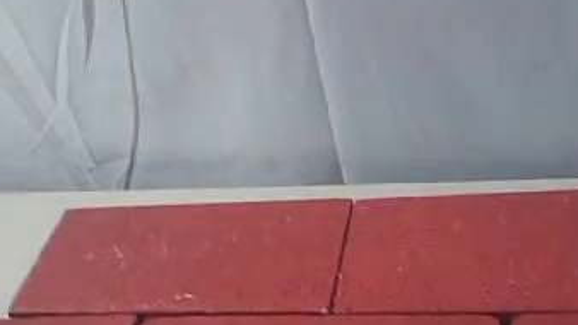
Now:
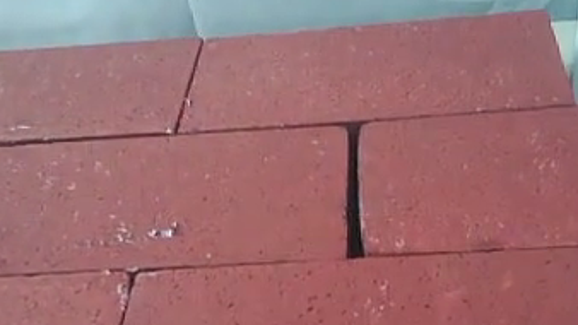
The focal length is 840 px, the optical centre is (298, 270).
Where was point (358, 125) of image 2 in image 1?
[510, 317]
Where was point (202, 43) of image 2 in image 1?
[352, 205]
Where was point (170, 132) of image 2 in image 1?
[324, 312]
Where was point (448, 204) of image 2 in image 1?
out of view
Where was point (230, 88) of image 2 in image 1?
[380, 262]
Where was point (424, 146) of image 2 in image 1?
out of view
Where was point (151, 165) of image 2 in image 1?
out of view
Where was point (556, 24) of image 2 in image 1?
out of view
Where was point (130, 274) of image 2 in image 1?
out of view
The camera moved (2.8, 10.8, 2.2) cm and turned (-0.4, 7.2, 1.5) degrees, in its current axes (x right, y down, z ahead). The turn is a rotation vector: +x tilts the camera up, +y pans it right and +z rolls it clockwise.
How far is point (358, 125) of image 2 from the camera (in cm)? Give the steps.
In image 1: (510, 317)
Lens distortion: small
Corrected for the turn = (510, 317) rotated by (0.4, -7.2, -1.5) degrees = (402, 306)
Shift in y = 306 - 125 = 181 px
Pixels from centre = 306 - 270 = 36 px
Depth = (focal length × move down - pixels from centre × move ahead) / shift = (840 × 10.8 - 36 × 2.2) / 181 = (9072 - 79.2) / 181 = 8992.8 / 181 = 49.7 cm
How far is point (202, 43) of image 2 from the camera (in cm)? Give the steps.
In image 1: (352, 205)
Lens distortion: small
Corrected for the turn = (352, 205) rotated by (0.4, -7.2, -1.5) degrees = (245, 199)
Shift in y = 199 - 43 = 156 px
Pixels from centre = 199 - 270 = -71 px
Depth = (focal length × move down - pixels from centre × move ahead) / shift = (840 × 10.8 - (-71) × 2.2) / 156 = (9072 - (-156.2)) / 156 = 9228.2 / 156 = 59.2 cm
